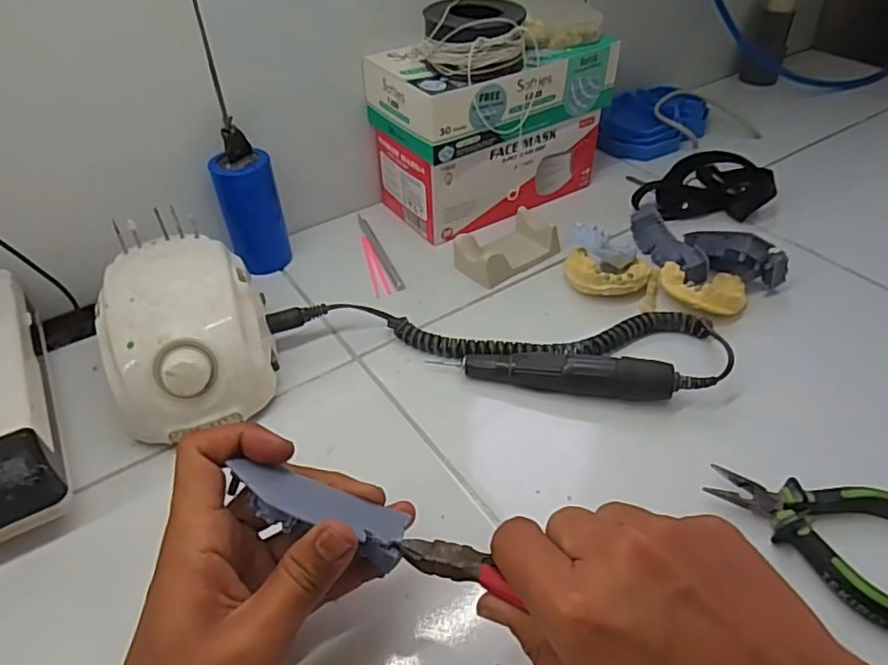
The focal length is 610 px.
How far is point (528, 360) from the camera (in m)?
0.456
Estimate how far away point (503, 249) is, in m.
0.543
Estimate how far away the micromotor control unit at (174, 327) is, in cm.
44.0
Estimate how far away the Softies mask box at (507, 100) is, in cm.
57.3
